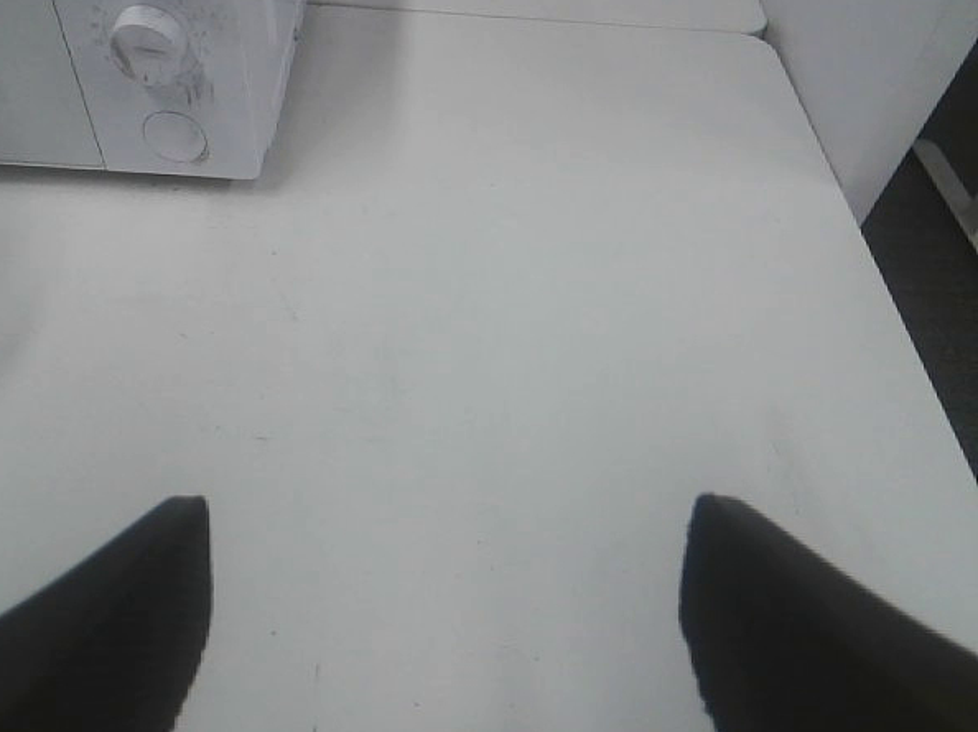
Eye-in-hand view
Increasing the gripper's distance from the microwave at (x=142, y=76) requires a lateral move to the right.
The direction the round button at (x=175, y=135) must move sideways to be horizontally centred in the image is right.
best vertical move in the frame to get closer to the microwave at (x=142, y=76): up
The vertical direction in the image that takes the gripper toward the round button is up.
